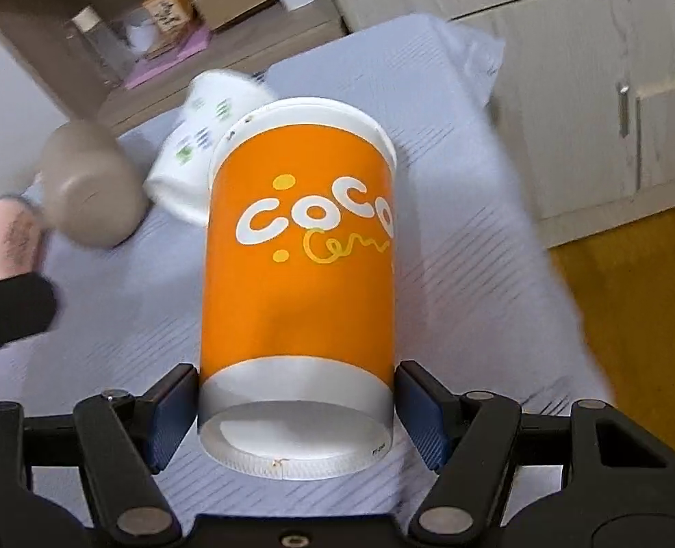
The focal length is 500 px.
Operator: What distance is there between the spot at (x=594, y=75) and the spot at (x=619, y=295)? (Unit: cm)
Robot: Approx. 41.4cm
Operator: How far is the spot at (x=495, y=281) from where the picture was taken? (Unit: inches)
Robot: Approx. 8.2in
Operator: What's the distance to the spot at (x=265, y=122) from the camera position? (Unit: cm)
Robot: Approx. 15.5cm
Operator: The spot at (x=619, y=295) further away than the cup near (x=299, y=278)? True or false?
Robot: True
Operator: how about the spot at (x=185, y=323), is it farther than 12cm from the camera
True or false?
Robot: True
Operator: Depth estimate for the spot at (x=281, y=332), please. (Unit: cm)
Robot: Approx. 12.2cm
